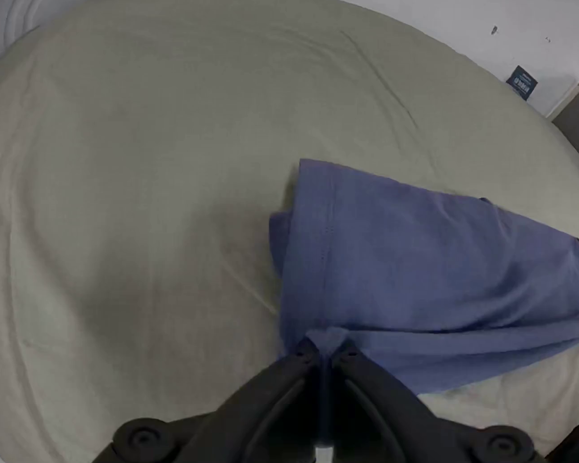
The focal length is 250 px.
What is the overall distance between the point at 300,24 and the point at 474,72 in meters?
0.58

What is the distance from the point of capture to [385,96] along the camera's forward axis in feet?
0.80

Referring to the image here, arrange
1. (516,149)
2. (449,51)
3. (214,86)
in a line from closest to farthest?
(214,86) → (516,149) → (449,51)

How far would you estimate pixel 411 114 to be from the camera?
237 millimetres

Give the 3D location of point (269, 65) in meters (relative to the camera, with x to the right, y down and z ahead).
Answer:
(-0.026, -0.171, 0.227)

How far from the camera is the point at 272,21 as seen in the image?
0.31m

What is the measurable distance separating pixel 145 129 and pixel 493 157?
0.39 meters

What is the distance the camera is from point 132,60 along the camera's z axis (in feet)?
0.66

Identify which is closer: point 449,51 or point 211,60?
point 211,60

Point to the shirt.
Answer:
(432,274)

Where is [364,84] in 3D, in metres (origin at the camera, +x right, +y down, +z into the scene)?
(0.080, -0.167, 0.247)

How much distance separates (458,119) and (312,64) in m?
0.21

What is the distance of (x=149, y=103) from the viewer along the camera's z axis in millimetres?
176

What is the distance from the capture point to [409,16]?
2.123 ft

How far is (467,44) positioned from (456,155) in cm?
97.6

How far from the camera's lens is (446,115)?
10.50 inches

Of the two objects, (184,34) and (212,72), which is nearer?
(212,72)

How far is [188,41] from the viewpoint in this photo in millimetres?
234
